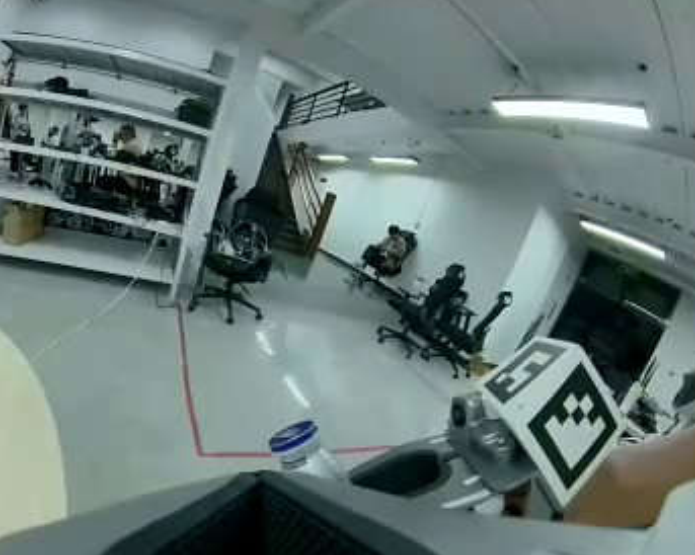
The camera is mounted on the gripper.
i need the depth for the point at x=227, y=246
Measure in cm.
223.6cm or so.
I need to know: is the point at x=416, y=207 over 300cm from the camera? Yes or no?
yes
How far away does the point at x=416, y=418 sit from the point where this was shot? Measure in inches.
Roughly 86.2in.
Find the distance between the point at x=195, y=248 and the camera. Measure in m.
It's roughly 2.505m from the lens.
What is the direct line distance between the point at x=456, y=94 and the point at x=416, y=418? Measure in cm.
Estimated: 310.6cm.
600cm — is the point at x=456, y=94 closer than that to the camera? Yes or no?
yes
